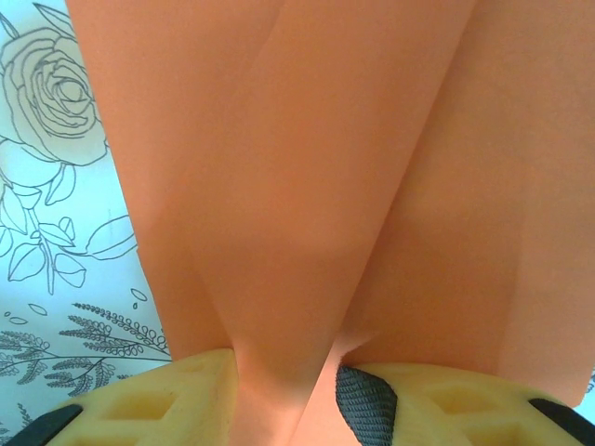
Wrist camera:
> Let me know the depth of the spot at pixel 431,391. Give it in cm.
6.8 centimeters
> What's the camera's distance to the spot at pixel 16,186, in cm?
8.2 centimeters
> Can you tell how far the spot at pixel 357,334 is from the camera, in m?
0.080 meters
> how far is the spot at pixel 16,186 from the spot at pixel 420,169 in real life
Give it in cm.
8.8 centimeters
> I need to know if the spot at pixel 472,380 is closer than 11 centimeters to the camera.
yes
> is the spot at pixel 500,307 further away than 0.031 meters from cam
yes
